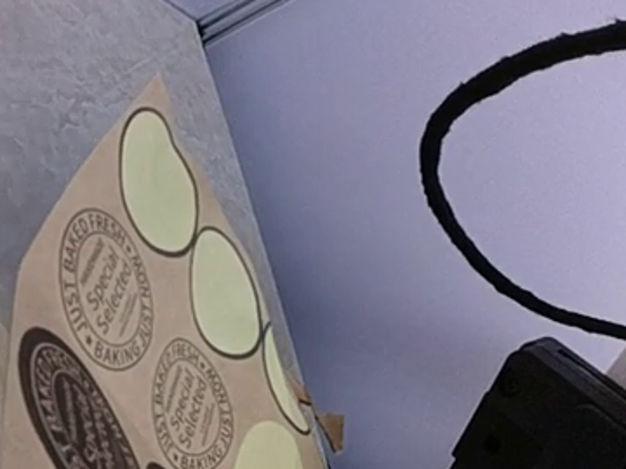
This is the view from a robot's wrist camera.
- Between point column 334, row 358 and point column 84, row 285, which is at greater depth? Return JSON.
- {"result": "point column 334, row 358"}
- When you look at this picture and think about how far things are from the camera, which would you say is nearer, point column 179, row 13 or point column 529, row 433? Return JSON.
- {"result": "point column 529, row 433"}
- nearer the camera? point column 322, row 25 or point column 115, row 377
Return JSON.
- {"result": "point column 115, row 377"}
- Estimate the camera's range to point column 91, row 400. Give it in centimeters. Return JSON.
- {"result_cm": 7.4}
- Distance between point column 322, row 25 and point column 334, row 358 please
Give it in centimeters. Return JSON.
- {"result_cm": 46.0}
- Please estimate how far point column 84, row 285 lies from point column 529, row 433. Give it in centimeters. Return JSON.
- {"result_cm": 13.3}
